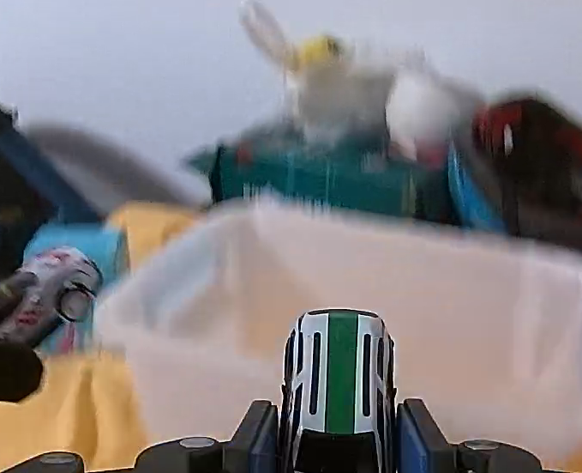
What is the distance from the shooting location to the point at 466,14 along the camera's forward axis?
0.632m

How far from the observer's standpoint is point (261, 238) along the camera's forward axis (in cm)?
43.4

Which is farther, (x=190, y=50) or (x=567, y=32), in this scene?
(x=190, y=50)

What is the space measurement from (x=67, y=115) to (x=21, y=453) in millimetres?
713

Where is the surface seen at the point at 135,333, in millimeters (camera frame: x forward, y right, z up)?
(302, -76, -46)

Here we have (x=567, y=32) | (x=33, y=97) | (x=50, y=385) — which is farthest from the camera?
(x=33, y=97)

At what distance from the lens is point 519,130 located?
2.053 ft

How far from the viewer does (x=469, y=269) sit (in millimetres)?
384

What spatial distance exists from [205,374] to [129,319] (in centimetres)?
5.0

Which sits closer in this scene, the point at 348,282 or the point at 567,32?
the point at 348,282

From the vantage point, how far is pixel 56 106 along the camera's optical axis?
3.253 feet

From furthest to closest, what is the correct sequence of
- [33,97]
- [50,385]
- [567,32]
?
[33,97] → [567,32] → [50,385]

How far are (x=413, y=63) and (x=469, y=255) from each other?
35.1 cm

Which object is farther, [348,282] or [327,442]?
[348,282]

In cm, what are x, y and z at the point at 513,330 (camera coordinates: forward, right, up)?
(36.3, 13.2, -5.5)

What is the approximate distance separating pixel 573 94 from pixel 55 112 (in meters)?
0.784

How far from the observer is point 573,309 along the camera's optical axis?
349mm

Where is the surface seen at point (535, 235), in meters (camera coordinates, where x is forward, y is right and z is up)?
(0.544, 0.218, 0.002)

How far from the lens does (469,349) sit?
37.5 centimetres

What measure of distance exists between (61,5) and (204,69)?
0.280 meters

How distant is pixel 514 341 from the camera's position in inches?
14.34

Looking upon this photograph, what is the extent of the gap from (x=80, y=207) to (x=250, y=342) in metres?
0.575

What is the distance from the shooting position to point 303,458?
4.42 inches
